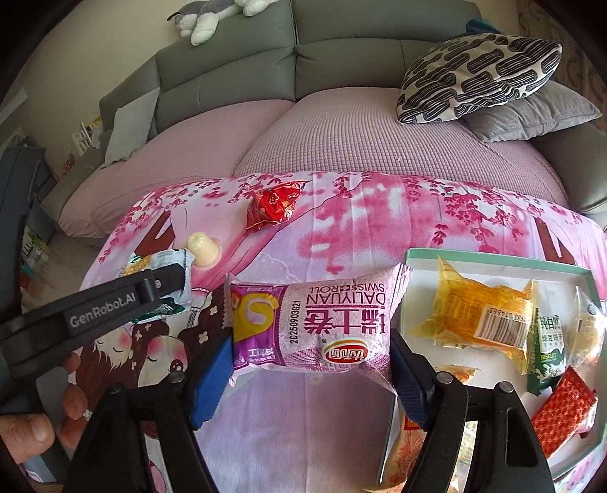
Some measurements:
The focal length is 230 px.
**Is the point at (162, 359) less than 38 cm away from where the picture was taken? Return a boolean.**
true

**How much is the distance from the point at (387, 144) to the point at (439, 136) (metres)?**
0.110

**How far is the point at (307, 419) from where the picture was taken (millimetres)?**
160

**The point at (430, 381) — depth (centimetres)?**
6.8

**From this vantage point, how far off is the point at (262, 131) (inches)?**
22.1

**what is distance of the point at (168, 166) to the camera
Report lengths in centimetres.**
52.0

